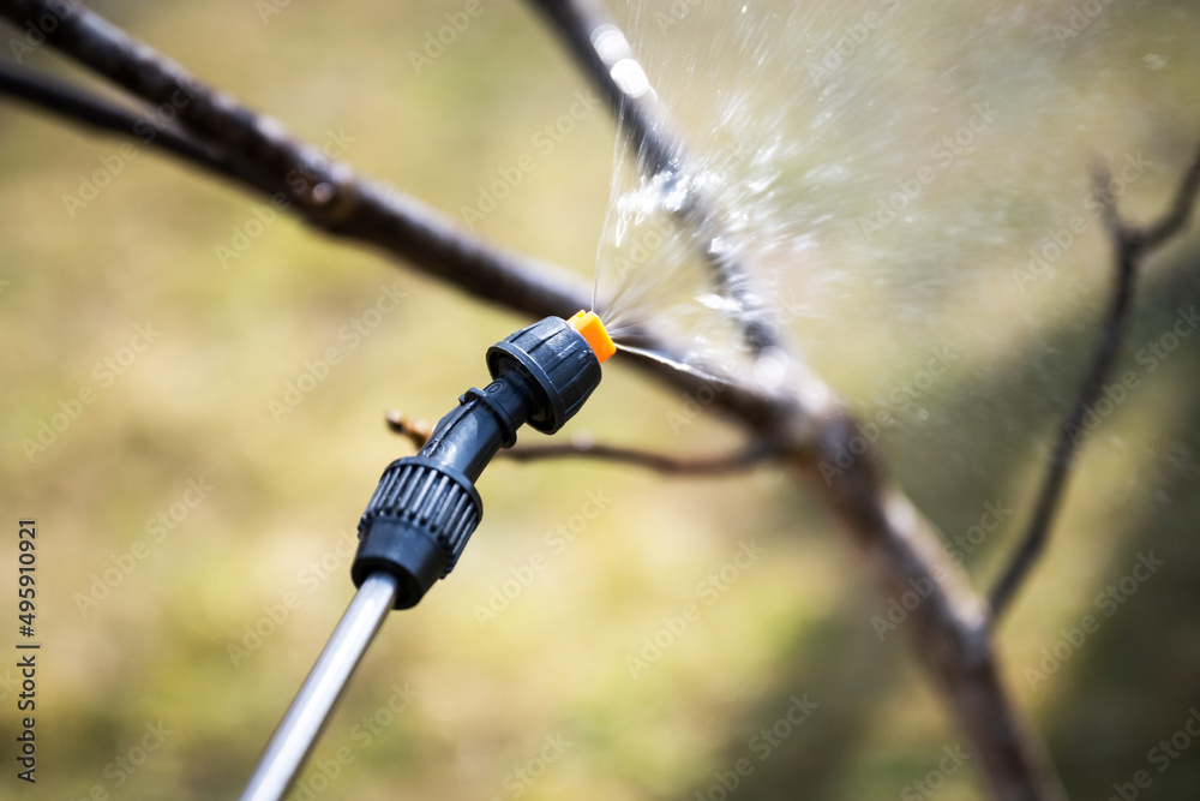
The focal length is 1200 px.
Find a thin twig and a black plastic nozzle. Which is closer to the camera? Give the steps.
Thin twig: pixel (610, 453), depth ≈ 44.8 cm
Black plastic nozzle: pixel (463, 449), depth ≈ 31.0 cm
Comparison: 31.0 < 44.8
Closer to the camera: black plastic nozzle
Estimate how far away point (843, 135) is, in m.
0.45
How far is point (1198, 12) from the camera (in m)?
0.45
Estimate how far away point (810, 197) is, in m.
0.45
